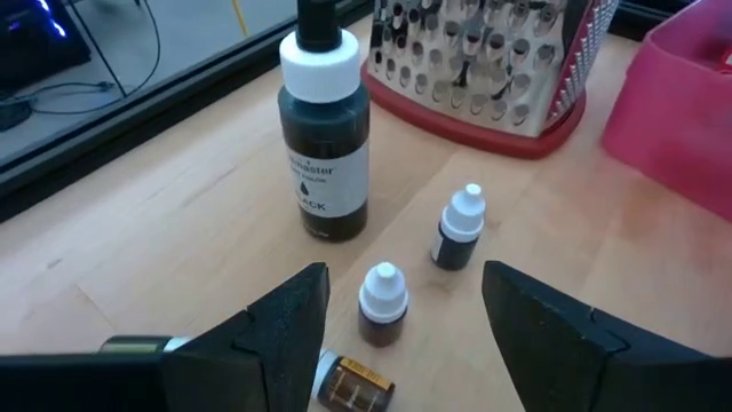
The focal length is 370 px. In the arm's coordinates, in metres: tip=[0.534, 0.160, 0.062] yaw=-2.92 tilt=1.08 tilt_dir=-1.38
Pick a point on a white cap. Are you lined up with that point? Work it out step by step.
White cap: at (383, 303)
Spot straight below the gripper: (394, 315)
Offset right in the picture ≈ -0.005 m
Offset up in the picture ≈ 0.002 m
Picture right, in the arm's axes = (cos(yaw), sin(yaw)) = (cos(-2.92), sin(-2.92)) = (-0.976, -0.220)
Picture up, in the arm's axes = (-sin(yaw), cos(yaw)) = (0.220, -0.976)
Move = offset right × picture right + offset up × picture up = -0.005 × (-0.976, -0.220) + 0.002 × (0.220, -0.976) = (0.005, -0.001) m
Goal = tip + move = (0.534, 0.160) + (0.005, -0.001) = (0.539, 0.159) m
Length of the move = √(0.005² + (-0.001)²) = 0.005 m
Lined up (within 0.02 m)? 0.005 < 0.02, so yes
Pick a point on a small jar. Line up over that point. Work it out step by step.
Small jar: at (348, 385)
Spot straight below the gripper: (394, 315)
Offset right in the picture ≈ -0.016 m
Offset up in the picture ≈ -0.019 m
Picture right, in the arm's axes = (cos(yaw), sin(yaw)) = (cos(-2.92), sin(-2.92)) = (-0.976, -0.220)
Picture up, in the arm's axes = (-sin(yaw), cos(yaw)) = (0.220, -0.976)
Move = offset right × picture right + offset up × picture up = -0.016 × (-0.976, -0.220) + (-0.019) × (0.220, -0.976) = (0.011, 0.022) m
Goal = tip + move = (0.534, 0.160) + (0.011, 0.022) = (0.545, 0.182) m
Length of the move = √(0.011² + 0.022²) = 0.025 m
Lined up already (within 0.02 m)? 0.025 ≥ 0.02, so no
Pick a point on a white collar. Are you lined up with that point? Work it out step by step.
White collar: at (320, 76)
Spot straight below the gripper: (394, 315)
Offset right in the picture ≈ -0.027 m
Offset up in the picture ≈ 0.053 m
Picture right, in the arm's axes = (cos(yaw), sin(yaw)) = (cos(-2.92), sin(-2.92)) = (-0.976, -0.220)
Picture up, in the arm's axes = (-sin(yaw), cos(yaw)) = (0.220, -0.976)
Move = offset right × picture right + offset up × picture up = -0.027 × (-0.976, -0.220) + 0.053 × (0.220, -0.976) = (0.038, -0.046) m
Goal = tip + move = (0.534, 0.160) + (0.038, -0.046) = (0.572, 0.114) m
Length of the move = √(0.038² + (-0.046)²) = 0.060 m
Lined up (within 0.02 m)? 0.060 ≥ 0.02, so no
